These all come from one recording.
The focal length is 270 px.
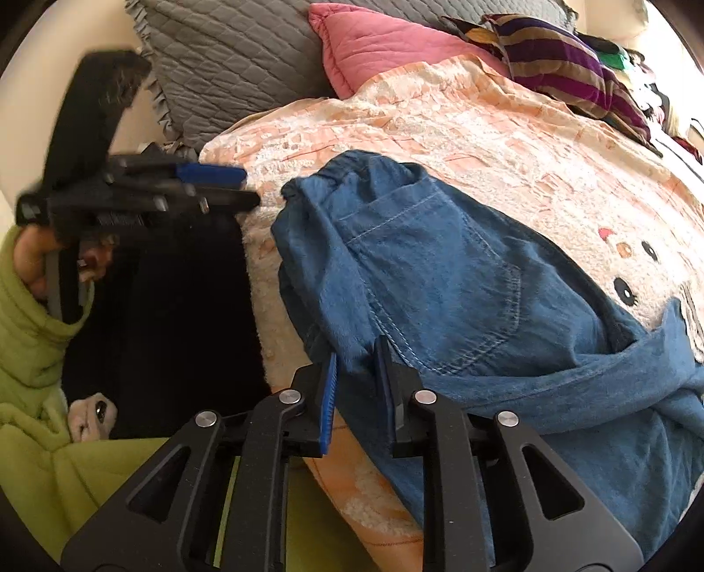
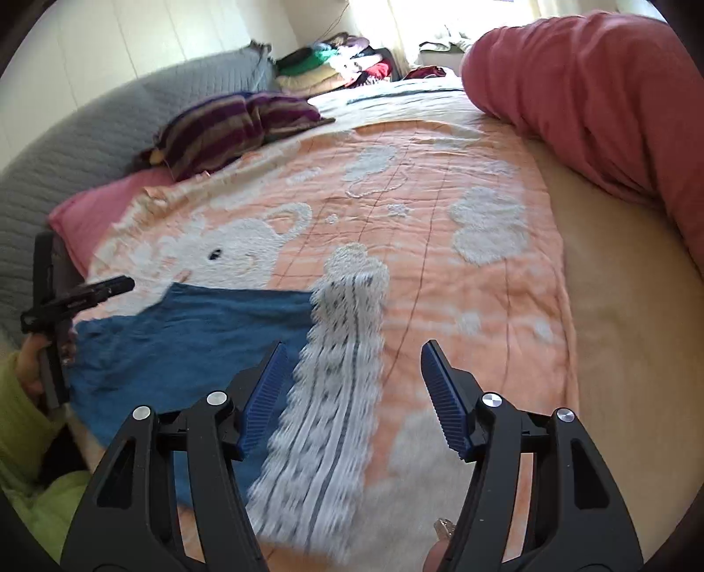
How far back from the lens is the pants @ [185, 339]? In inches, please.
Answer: 9.8
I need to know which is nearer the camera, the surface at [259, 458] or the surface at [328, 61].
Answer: surface at [259, 458]
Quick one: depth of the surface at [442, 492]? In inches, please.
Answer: 4.4
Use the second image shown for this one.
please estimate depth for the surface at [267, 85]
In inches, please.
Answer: 55.5
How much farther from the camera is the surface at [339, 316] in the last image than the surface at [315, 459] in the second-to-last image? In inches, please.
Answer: 3.1
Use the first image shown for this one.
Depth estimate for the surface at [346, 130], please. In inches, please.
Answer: 14.8
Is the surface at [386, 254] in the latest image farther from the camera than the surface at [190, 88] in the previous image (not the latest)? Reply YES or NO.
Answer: NO
